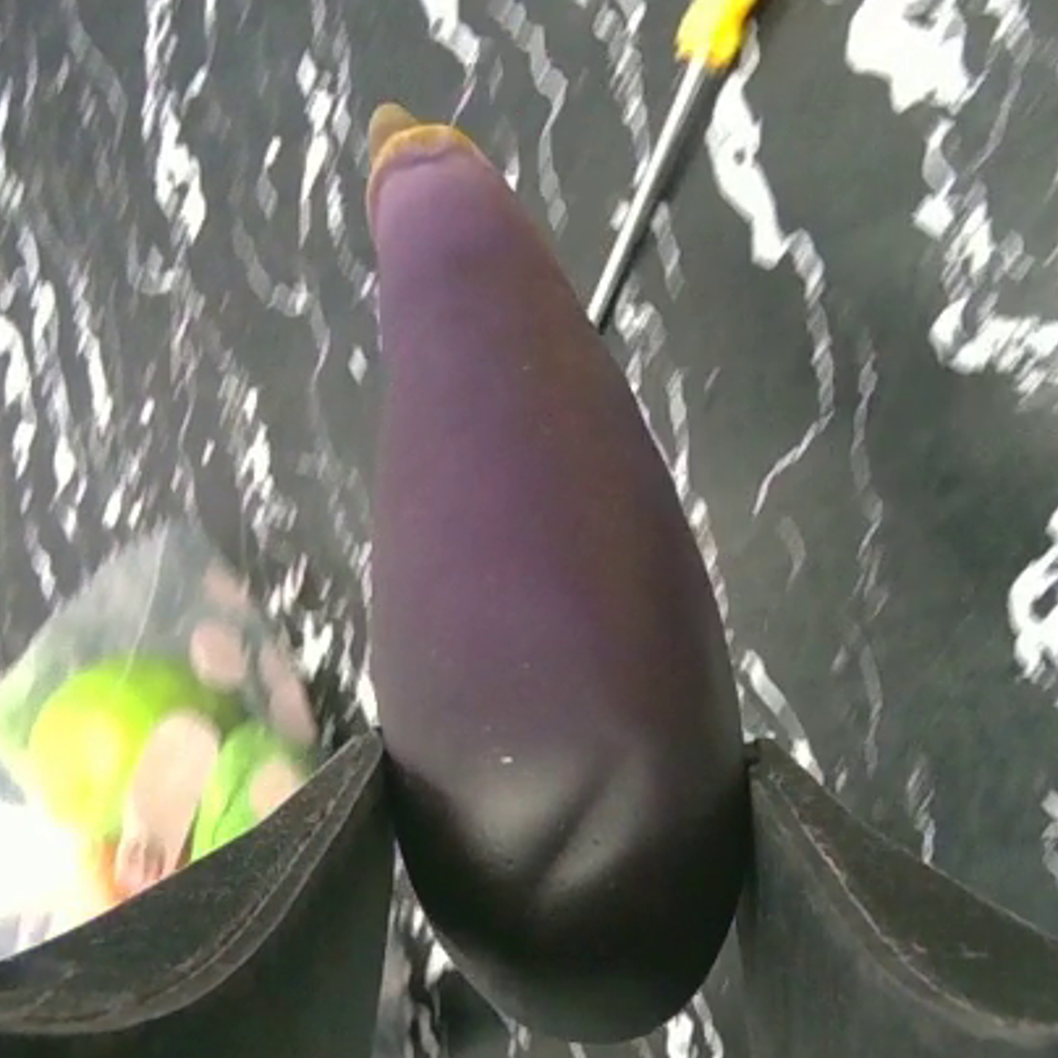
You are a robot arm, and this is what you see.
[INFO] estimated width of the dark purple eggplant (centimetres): 4
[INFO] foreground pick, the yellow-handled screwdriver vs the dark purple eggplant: dark purple eggplant
